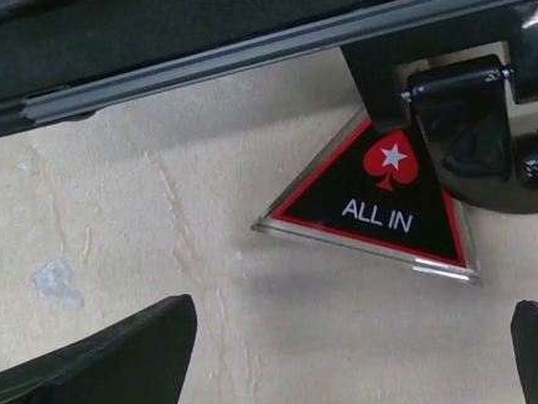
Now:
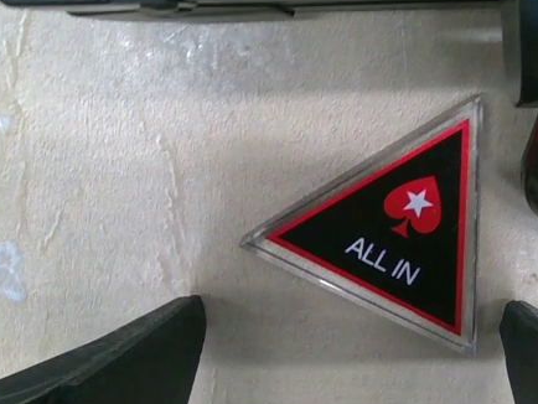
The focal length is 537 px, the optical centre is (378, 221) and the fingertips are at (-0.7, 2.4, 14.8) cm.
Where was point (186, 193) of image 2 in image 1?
[181, 195]
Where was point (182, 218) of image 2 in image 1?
[183, 216]
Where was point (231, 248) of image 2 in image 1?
[236, 233]
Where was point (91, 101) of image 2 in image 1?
[86, 133]
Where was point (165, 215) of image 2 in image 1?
[169, 216]
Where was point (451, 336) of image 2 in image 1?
[457, 269]
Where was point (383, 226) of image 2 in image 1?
[368, 185]
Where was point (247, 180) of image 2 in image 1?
[225, 174]
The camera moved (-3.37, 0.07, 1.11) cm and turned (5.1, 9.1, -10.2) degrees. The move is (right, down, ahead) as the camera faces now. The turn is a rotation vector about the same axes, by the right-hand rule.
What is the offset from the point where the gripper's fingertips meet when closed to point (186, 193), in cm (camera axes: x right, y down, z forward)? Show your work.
Match in image 1: (181, 195)
Lens distortion: small
Corrected for the turn = (181, 195) rotated by (-5.1, -9.1, 10.2) degrees = (83, 198)
Disparity in x = 83 − 186 = -103 px
Pixels from centre = 83 − 378 = -295 px
Depth = (focal length × move right − pixels from centre × move ahead) ÷ disparity = (537 × (-3.37) − (-295) × 1.11) ÷ (-103) = (-1809.69 − (-327.45)) ÷ (-103) = -1482.24 ÷ (-103) = 14.4 cm
Right of the camera = (x − centre x) × depth ÷ focal length = (186 − 378) × 14.4 ÷ 537 = -5.1 cm
Down from the camera = (y − centre y) × depth ÷ focal length = (193 − 221) × 14.4 ÷ 537 = -0.8 cm
From the fingertips = (right, down, depth) − fingertips = (-5.1, -0.8, 14.4) − (-0.7, 2.4, 14.8) = (-4.4, -3.2, -0.4) cm
Between the fingers? no
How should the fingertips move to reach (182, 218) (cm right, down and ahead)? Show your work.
Match in image 1: (183, 216)
Lens distortion: small
Corrected for the turn = (183, 216) rotated by (-5.1, -9.1, 10.2) degrees = (80, 220)
Disparity in x = 80 − 182 = -102 px
Pixels from centre = 80 − 378 = -298 px
Depth = (focal length × move right − pixels from centre × move ahead) ÷ disparity = (537 × (-3.37) − (-298) × 1.11) ÷ (-102) = (-1809.69 − (-330.78)) ÷ (-102) = -1478.91 ÷ (-102) = 14.5 cm
Right of the camera = (x − centre x) × depth ÷ focal length = (182 − 378) × 14.5 ÷ 537 = -5.3 cm
Down from the camera = (y − centre y) × depth ÷ focal length = (218 − 221) × 14.5 ÷ 537 = -0.1 cm
From the fingertips = (right, down, depth) − fingertips = (-5.3, -0.1, 14.5) − (-0.7, 2.4, 14.8) = (-4.6, -2.5, -0.3) cm
Between the fingers? no
